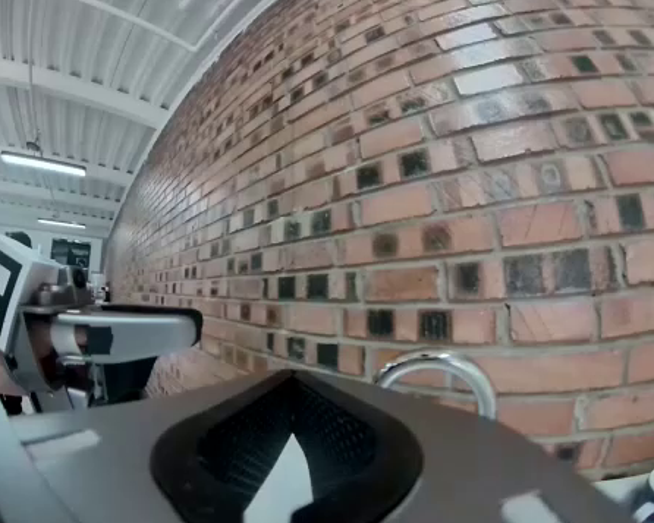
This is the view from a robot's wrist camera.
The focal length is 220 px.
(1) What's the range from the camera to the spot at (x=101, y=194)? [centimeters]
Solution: 284.5 centimeters
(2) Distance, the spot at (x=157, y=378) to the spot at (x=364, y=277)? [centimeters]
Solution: 129.9 centimeters
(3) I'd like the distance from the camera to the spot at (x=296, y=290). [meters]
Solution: 0.433 meters
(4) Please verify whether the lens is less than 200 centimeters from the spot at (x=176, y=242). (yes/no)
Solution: yes
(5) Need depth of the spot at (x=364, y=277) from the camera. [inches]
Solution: 14.1 inches
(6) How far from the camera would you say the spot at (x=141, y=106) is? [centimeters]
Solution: 153.4 centimeters
